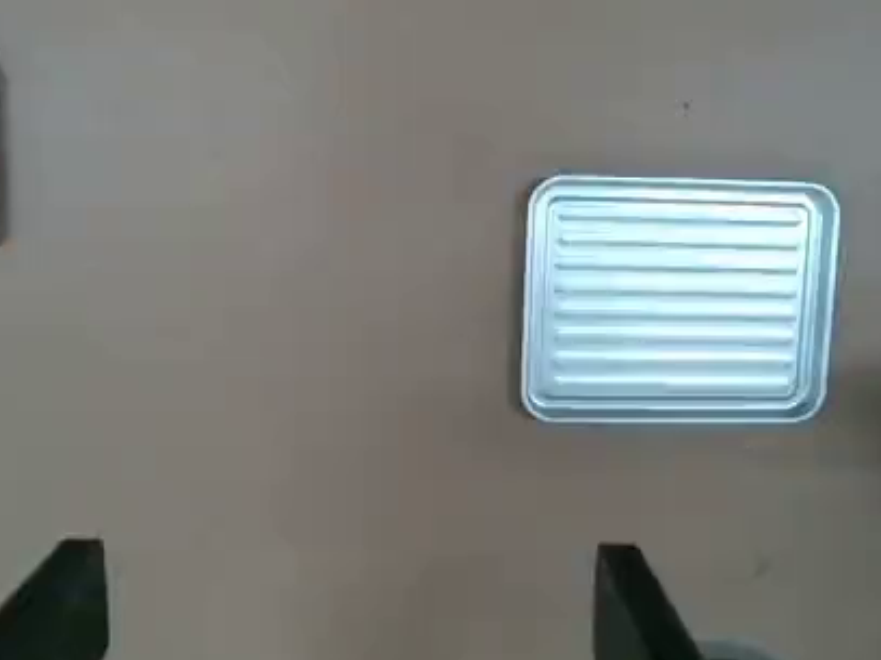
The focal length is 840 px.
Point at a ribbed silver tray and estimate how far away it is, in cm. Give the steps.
Pixel: (680, 295)
Edge pixels: (524, 297), (831, 306)
Apparent size = √((831 - 524)² + (306 - 297)²) = 307 px
Physical size ≈ 25.8 cm
Depth = focal length · physical size / apparent size = 840 · 25.8 / 307 = 70.6 cm
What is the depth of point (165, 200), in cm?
65.0
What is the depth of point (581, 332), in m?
0.682
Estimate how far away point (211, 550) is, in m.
0.683
